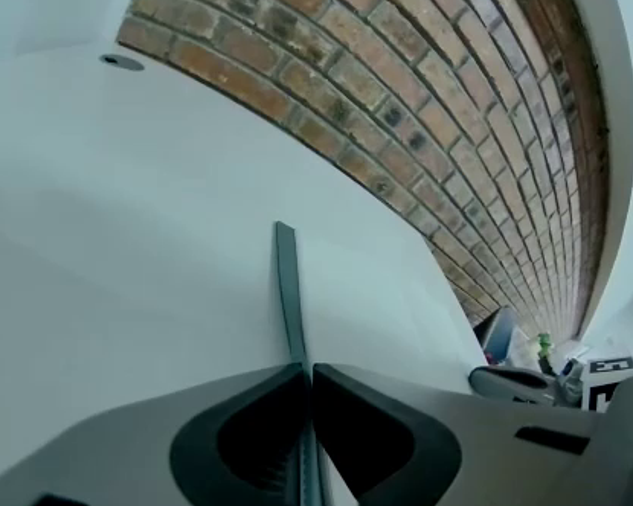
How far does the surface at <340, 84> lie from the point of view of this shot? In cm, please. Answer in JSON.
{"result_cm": 35.5}
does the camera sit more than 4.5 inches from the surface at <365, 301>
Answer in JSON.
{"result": true}
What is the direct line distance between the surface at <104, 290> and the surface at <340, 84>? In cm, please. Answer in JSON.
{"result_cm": 44.2}
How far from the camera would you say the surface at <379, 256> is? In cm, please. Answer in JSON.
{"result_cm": 29.6}
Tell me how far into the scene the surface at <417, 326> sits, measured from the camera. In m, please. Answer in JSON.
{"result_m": 0.241}
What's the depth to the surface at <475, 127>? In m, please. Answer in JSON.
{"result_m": 0.421}
